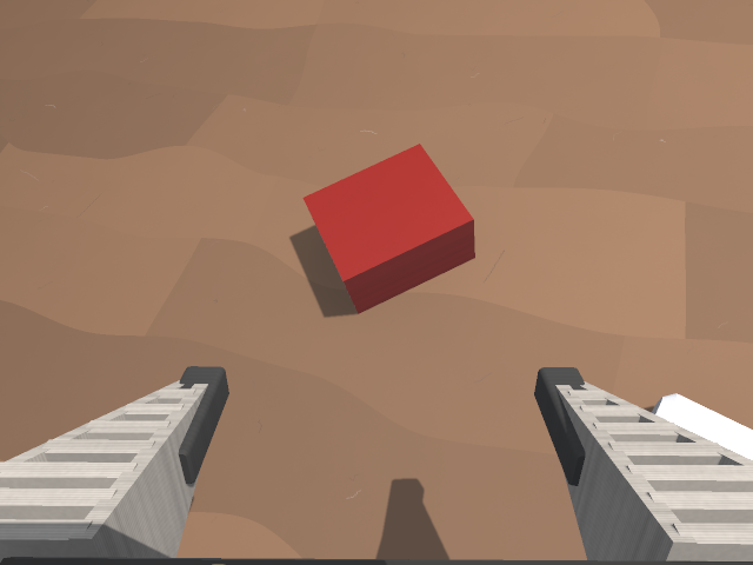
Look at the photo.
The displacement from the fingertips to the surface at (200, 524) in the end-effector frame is 6 cm left, 9 cm down and 4 cm forward.
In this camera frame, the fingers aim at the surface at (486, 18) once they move up.
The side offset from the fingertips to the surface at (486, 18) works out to 6 cm right.
